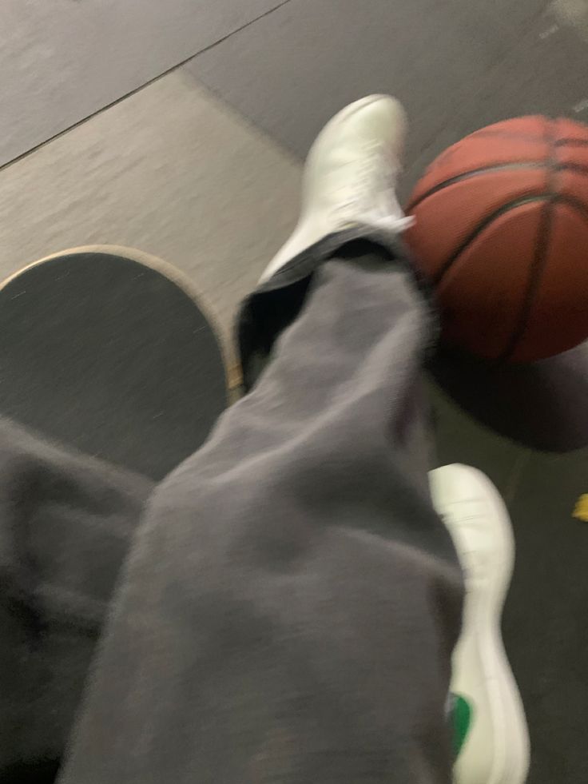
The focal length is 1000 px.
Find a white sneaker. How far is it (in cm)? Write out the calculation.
Position in the image: (351, 178)
Opposite edges: (263, 282), (392, 98)
Size in the image = √((392 - 263)² + (282 - 98)²) = 225 px
Real size ≈ 21.0 cm
Distance from the camera = focal length × real size / size in the image = 1000 × 21.0 / 225 = 93.3 cm
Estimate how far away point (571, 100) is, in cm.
108.0
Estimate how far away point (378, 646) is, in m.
0.58
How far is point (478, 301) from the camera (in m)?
0.82
